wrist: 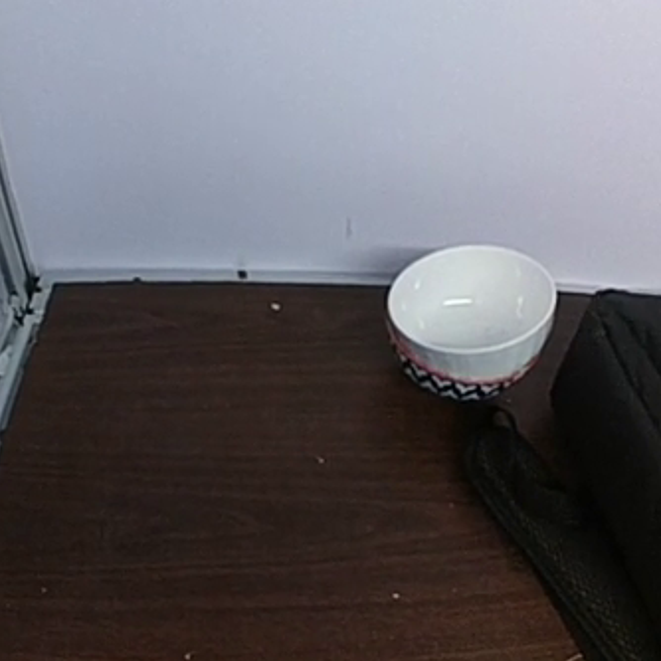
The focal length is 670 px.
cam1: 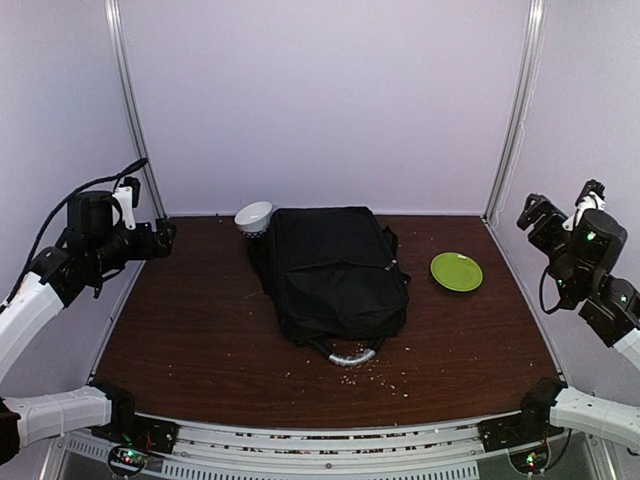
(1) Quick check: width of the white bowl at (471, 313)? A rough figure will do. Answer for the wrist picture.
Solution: 113 mm
